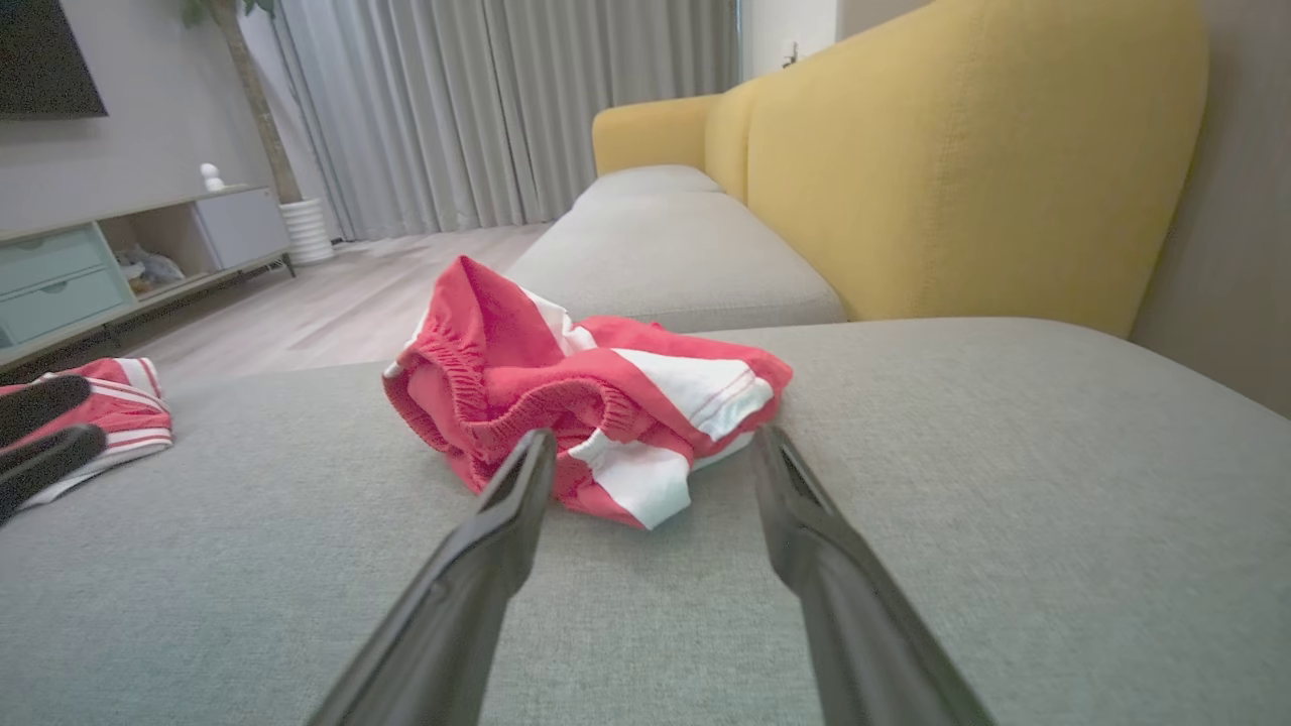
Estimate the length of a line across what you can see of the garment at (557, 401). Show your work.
Actual span ≈ 18.1 cm
Endpoints: (402, 353), (725, 454)
Apparent span = √((725 − 402)² + (454 − 353)²) = 338 px
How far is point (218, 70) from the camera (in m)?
2.61
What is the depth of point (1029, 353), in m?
0.38
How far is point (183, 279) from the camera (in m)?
2.15
